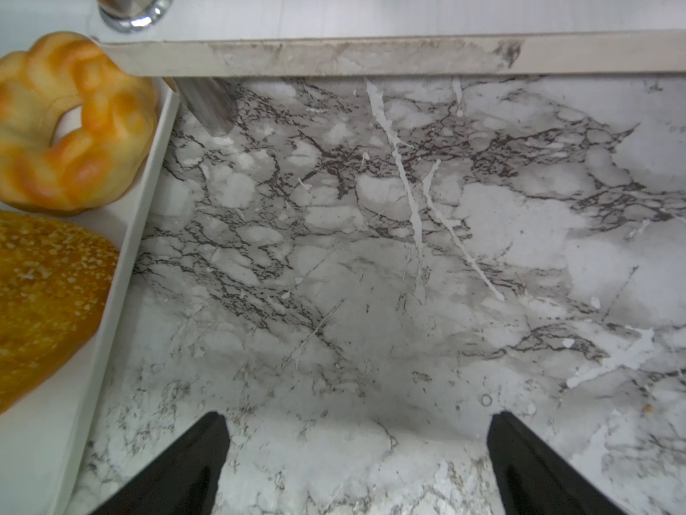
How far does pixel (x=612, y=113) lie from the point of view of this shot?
5.9 inches

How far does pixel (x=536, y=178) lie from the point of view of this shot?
5.8 inches

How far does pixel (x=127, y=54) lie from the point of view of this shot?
4.7 inches

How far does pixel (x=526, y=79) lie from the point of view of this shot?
6.3 inches

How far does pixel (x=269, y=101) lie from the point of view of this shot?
6.9 inches

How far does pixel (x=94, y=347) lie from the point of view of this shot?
5.5 inches

